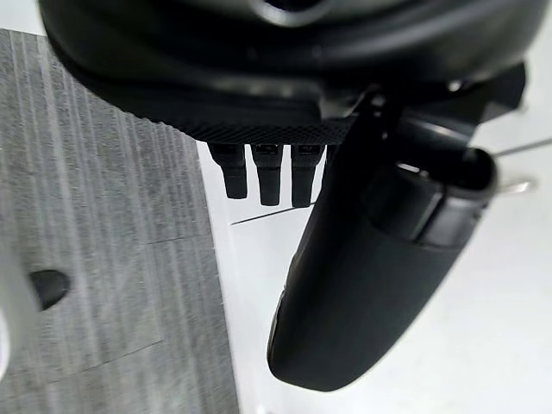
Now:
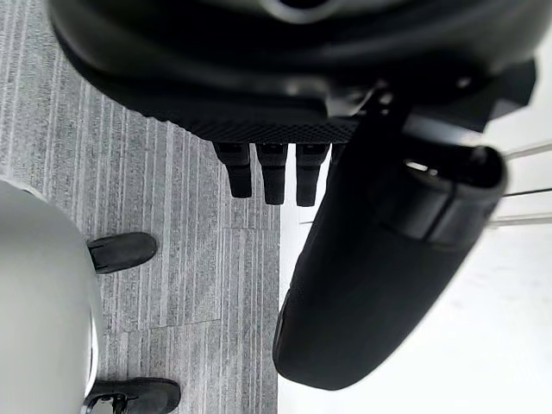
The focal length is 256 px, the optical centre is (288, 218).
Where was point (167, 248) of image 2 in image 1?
[83, 281]
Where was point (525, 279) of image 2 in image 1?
hidden
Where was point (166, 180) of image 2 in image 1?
[64, 205]
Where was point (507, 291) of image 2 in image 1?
hidden
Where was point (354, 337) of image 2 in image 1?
on the gripper
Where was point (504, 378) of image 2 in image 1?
[414, 342]
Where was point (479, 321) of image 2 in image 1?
hidden
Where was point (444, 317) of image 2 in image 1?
hidden
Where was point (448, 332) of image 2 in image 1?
hidden
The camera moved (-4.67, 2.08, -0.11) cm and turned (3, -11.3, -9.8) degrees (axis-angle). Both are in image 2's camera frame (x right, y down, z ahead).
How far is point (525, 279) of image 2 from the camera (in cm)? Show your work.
Same point in image 1: hidden, so can't triangulate
Depth ≈ 23.7 cm
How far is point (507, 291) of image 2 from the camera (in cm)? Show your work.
Same point in image 1: hidden, so can't triangulate
Depth ≈ 24.9 cm
